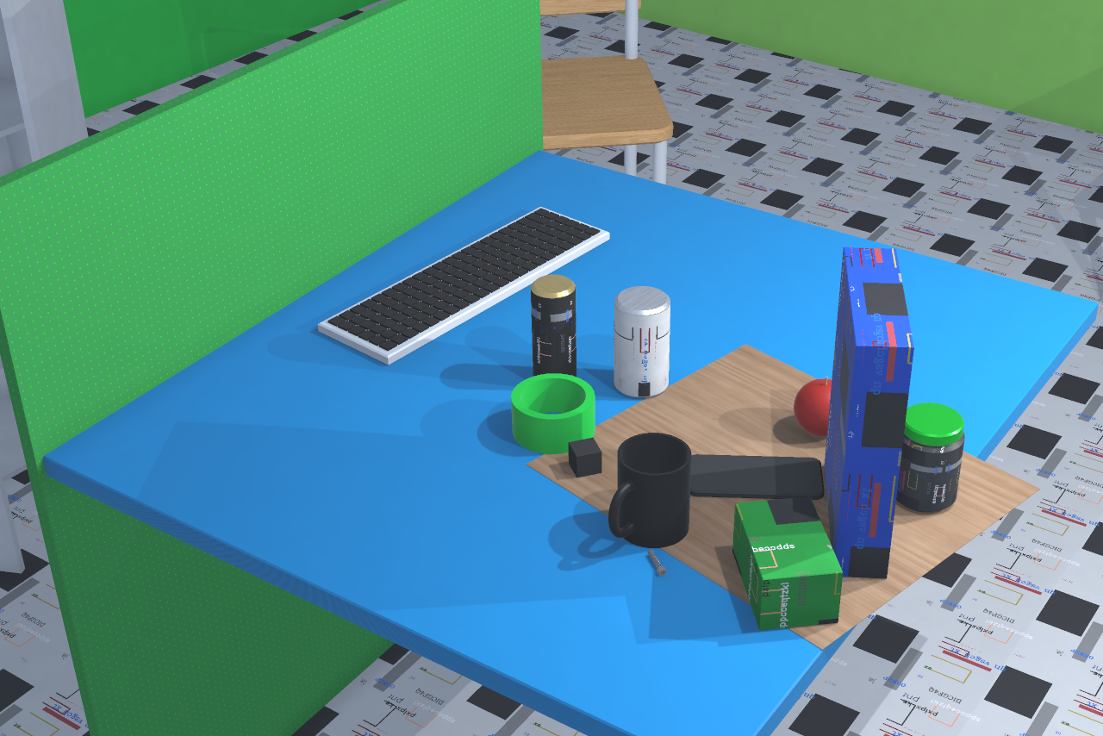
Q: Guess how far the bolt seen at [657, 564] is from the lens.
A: 1.66 meters
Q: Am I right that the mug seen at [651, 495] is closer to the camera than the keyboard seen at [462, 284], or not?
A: Yes
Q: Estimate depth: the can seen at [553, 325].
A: 1.90 meters
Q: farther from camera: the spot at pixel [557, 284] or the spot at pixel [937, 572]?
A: The spot at pixel [937, 572]
